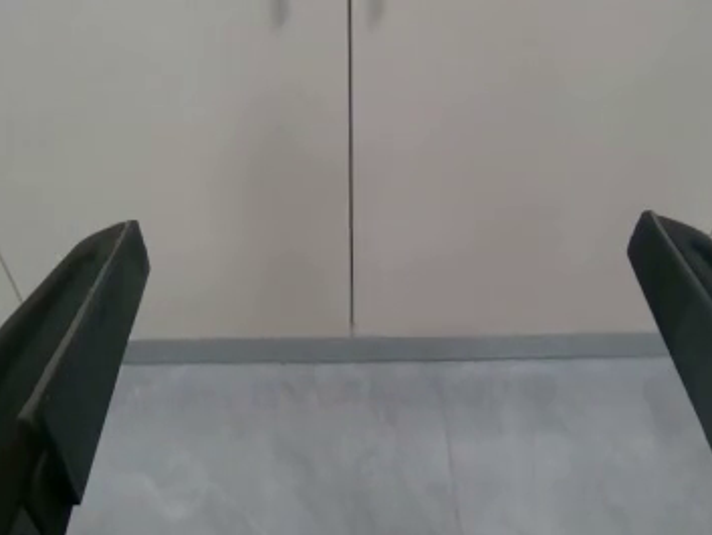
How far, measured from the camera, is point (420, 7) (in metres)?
0.539

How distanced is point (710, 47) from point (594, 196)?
0.558ft

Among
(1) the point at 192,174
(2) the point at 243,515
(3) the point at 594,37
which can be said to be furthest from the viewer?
(2) the point at 243,515

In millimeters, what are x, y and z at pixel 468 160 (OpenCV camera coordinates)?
(108, -104, 642)

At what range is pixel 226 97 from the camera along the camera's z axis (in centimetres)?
59.2

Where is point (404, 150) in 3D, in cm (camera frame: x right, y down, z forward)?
(4.5, -11.2, 63.4)

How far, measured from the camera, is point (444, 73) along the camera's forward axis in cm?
58.0

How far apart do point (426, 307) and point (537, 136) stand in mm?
248

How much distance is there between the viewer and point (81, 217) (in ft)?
2.226

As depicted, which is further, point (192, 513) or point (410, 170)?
point (192, 513)

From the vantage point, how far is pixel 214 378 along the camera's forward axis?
89.5 cm

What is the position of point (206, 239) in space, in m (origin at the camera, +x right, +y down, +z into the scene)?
(-0.161, -0.031, 0.705)

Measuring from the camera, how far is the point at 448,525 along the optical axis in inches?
29.73

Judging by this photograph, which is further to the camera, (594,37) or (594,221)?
(594,221)

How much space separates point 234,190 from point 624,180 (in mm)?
389

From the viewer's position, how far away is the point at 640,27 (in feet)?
1.813

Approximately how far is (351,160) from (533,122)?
0.568ft

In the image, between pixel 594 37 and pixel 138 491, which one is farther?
pixel 138 491

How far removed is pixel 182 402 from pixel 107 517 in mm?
168

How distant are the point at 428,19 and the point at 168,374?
1.928 feet

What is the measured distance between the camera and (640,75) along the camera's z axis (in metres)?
0.582

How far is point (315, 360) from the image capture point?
914 mm

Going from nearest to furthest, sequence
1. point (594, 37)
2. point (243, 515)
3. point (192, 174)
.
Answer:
point (594, 37), point (192, 174), point (243, 515)
